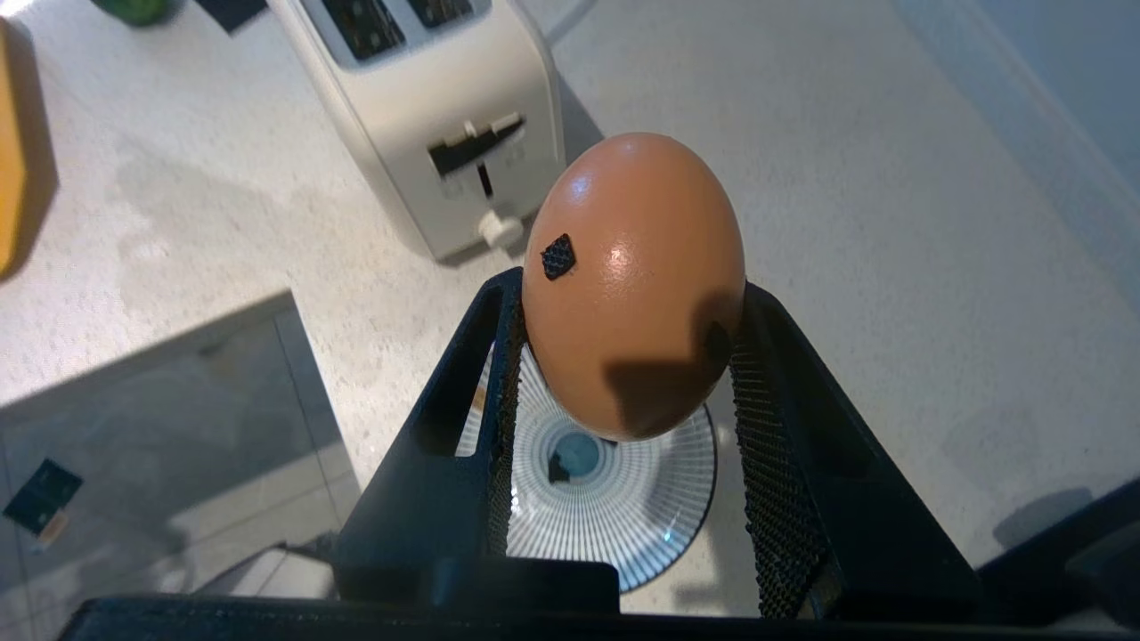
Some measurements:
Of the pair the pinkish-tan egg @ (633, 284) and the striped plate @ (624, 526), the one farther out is the striped plate.
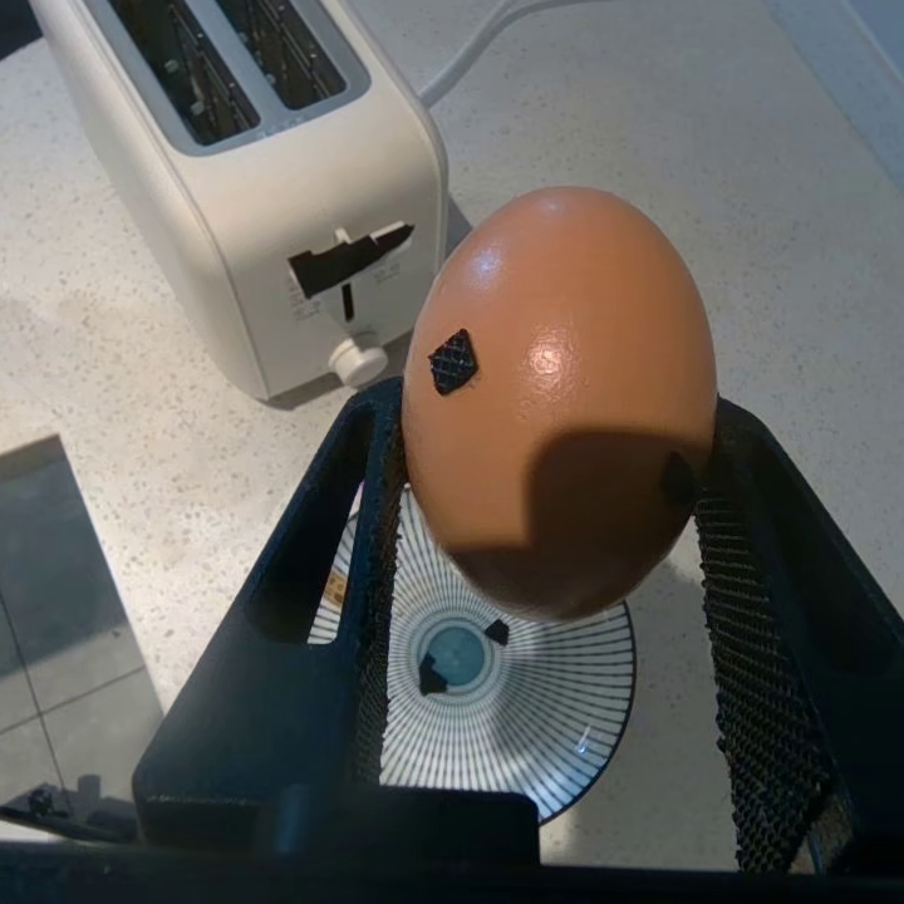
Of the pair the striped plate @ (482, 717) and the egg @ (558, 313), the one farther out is the striped plate.
